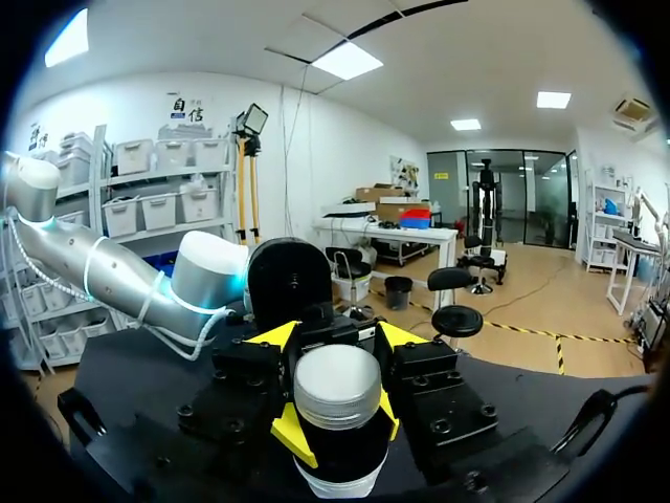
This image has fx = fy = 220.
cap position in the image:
(336, 386)
